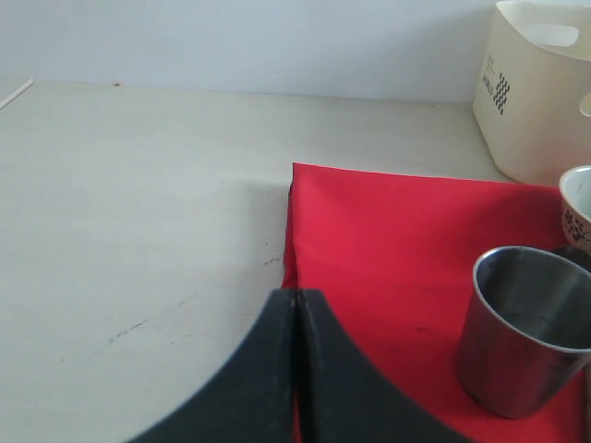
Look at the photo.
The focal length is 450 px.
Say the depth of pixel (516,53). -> 487 millimetres
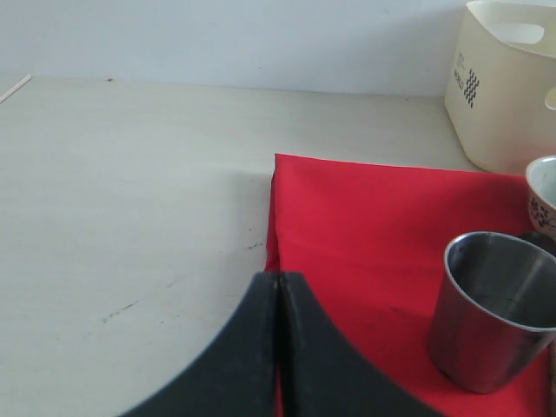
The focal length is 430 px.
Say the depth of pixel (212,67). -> 638 millimetres
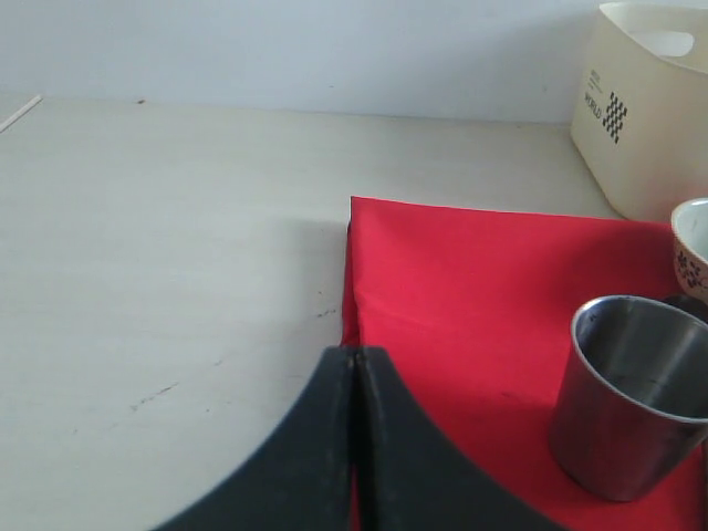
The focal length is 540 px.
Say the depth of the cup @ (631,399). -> 231 millimetres
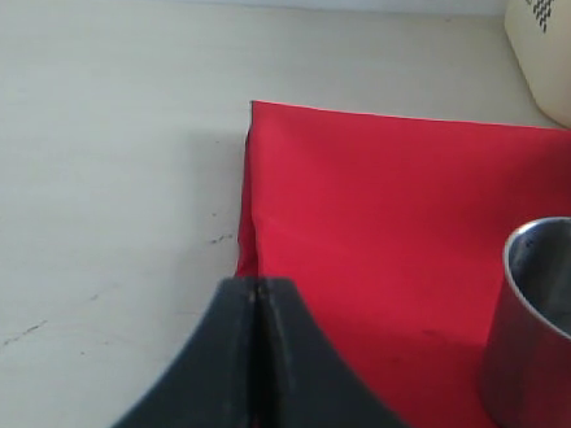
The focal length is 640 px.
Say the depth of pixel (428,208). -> 403 millimetres
